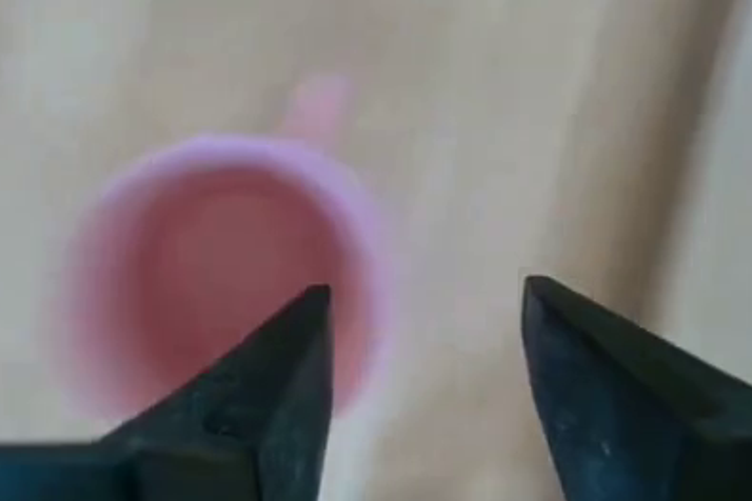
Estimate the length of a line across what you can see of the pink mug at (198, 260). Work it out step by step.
True span ~ 12.6 cm
Opposite edges: (66, 279), (379, 236)
Span in pixels = sqrt((379 - 66)**2 + (279 - 236)**2) = 316 px
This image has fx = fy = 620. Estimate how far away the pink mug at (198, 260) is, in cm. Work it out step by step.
Depth = focal length * true span / span in pixels = 620 * 12.6 / 316 = 24.7 cm
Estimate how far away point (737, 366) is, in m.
0.236
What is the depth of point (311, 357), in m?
0.084
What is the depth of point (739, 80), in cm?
24.2
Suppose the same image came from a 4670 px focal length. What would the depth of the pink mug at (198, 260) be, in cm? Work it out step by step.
Depth = focal length * true span / span in pixels = 4670 * 12.6 / 316 = 186.2 cm
